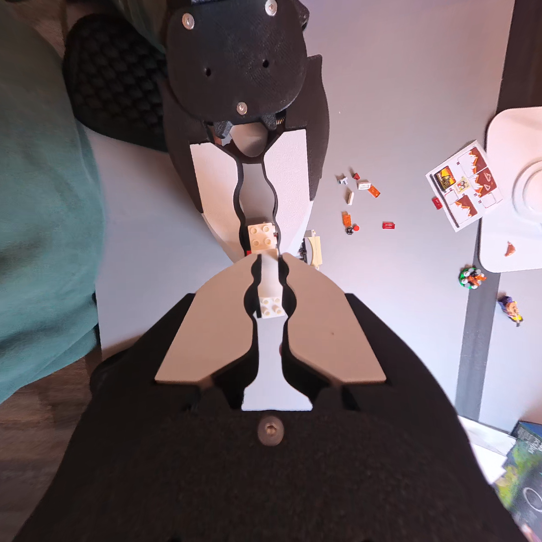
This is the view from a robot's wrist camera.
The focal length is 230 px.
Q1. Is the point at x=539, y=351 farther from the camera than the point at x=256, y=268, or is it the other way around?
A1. The point at x=539, y=351.

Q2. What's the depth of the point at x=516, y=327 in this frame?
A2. 366 mm.

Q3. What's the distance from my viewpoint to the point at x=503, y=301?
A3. 353 mm.

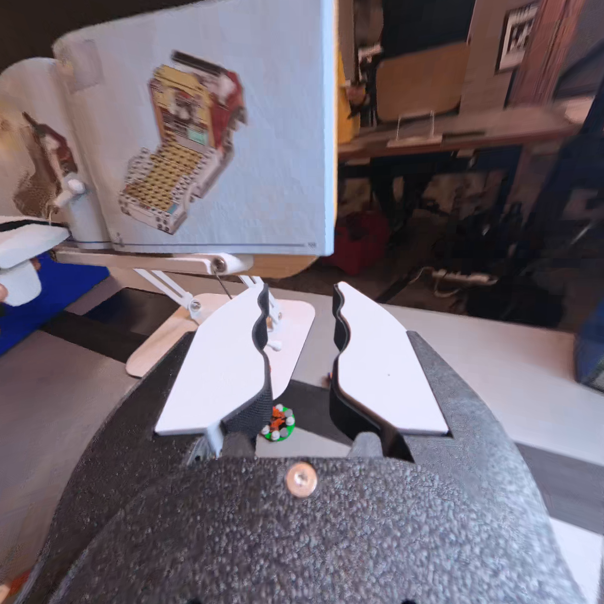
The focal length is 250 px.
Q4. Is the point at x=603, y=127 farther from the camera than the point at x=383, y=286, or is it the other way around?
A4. The point at x=383, y=286.

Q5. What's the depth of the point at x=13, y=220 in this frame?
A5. 202 mm.

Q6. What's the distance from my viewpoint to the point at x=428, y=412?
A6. 66 mm.

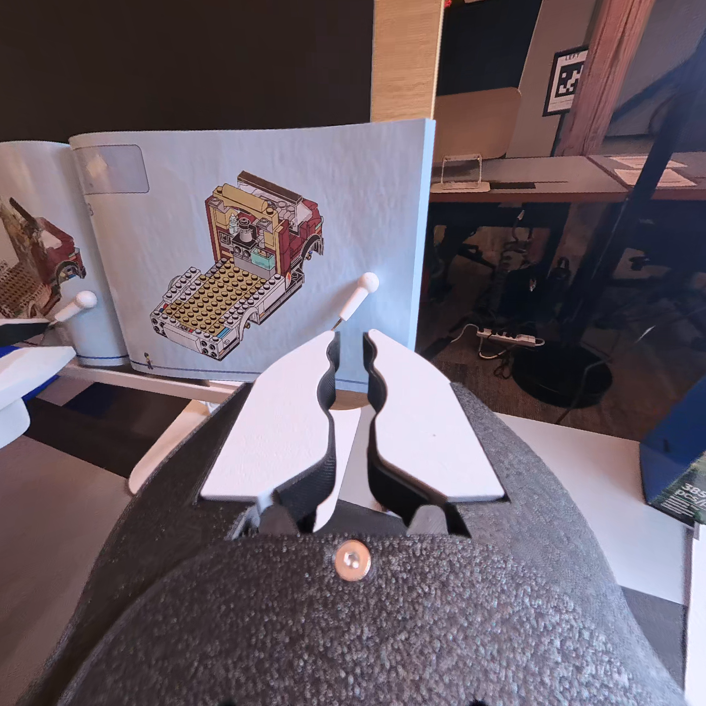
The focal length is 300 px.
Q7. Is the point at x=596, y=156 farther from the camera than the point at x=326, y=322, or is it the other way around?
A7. The point at x=596, y=156.

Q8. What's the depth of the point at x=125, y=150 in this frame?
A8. 142 mm.

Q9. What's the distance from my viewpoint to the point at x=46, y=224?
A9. 169 mm.

